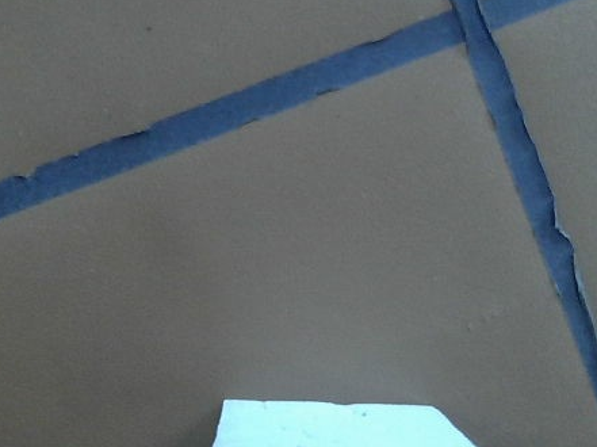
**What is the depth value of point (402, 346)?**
18.1 centimetres from the camera.

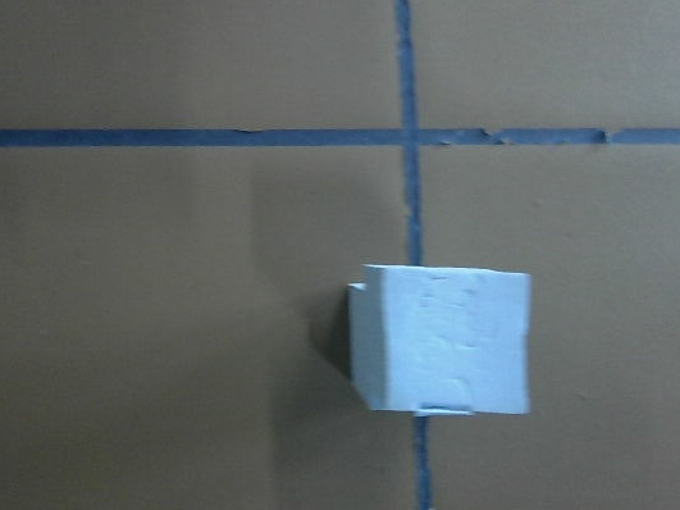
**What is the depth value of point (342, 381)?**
36.4 centimetres from the camera.

